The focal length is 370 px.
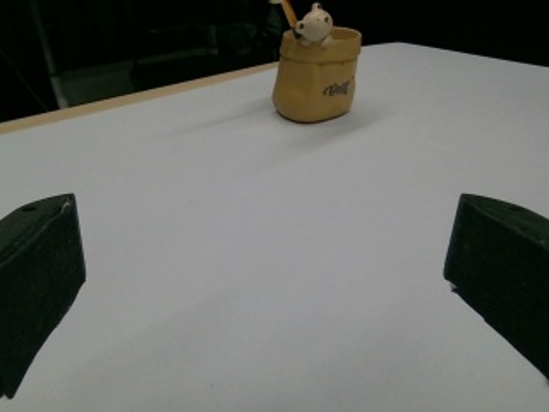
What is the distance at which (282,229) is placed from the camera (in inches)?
9.39

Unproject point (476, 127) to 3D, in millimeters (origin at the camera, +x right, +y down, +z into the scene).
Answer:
(194, -75, 378)

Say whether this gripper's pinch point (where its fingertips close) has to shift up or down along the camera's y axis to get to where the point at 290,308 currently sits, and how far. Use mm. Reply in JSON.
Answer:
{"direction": "down", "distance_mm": 49}

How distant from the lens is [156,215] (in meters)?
0.25

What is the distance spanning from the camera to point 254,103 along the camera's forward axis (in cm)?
42.9

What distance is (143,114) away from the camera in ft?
1.31

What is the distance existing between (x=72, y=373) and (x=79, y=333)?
0.02 metres

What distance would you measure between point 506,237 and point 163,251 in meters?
0.18

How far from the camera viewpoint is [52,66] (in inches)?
54.82

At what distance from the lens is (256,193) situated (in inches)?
10.76

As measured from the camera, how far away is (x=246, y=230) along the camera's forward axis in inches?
9.30

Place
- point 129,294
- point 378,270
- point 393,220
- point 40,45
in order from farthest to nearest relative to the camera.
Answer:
1. point 40,45
2. point 393,220
3. point 378,270
4. point 129,294

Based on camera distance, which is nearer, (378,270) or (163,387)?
(163,387)

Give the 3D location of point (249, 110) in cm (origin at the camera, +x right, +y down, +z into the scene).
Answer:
(-2.8, -10.5, 41.2)

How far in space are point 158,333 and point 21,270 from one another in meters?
0.12

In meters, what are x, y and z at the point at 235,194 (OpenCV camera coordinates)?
(-0.028, -0.008, 0.270)

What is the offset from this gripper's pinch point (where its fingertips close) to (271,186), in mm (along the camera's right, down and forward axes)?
(-1, -17, 170)

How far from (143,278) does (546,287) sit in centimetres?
17.5

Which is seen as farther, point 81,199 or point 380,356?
point 81,199

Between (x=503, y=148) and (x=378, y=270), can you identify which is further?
(x=503, y=148)

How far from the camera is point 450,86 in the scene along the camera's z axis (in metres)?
0.48

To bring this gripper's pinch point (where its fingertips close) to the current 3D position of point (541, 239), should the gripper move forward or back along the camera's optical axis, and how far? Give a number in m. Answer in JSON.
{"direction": "back", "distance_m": 0.037}

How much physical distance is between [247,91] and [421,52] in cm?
33.7

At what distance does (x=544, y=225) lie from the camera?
0.08 metres

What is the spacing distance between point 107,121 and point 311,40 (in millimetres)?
223

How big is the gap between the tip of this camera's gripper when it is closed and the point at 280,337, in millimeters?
84

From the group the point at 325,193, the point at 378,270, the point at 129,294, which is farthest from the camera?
the point at 325,193
